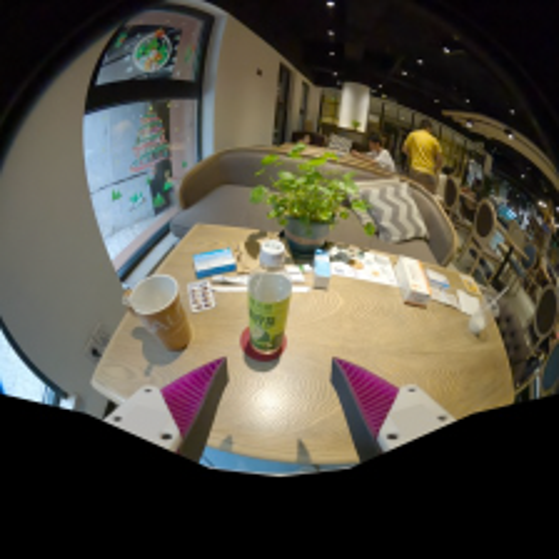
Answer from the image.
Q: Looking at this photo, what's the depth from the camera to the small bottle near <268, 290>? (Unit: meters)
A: 0.272 m
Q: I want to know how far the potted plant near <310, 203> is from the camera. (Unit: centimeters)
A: 51.0 cm
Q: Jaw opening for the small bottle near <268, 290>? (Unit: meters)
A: 0.056 m
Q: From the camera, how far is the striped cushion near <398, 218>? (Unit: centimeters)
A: 119.6 cm
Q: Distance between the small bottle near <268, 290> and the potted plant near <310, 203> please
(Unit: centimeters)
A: 32.2 cm
